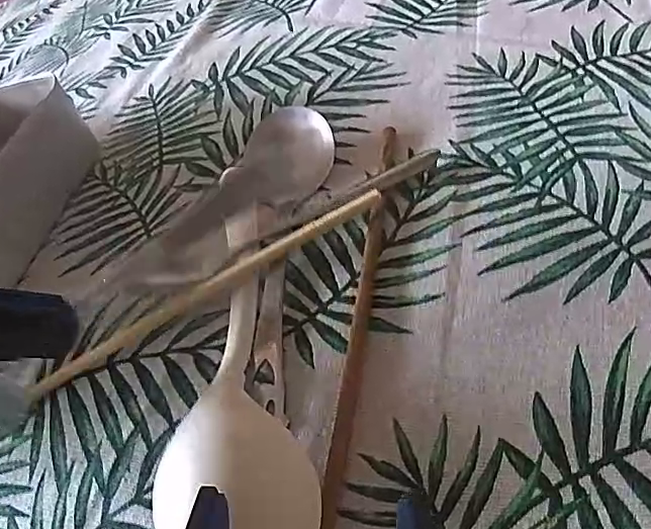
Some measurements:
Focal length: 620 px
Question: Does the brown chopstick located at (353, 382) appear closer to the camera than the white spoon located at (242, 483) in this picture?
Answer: no

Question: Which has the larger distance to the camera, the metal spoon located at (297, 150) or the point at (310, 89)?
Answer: the point at (310, 89)

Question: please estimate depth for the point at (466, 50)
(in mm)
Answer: 314 mm

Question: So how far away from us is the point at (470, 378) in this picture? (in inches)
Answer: 7.5 in

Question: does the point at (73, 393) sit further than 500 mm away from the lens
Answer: no

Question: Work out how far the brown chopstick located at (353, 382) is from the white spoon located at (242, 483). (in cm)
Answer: 5.2 cm

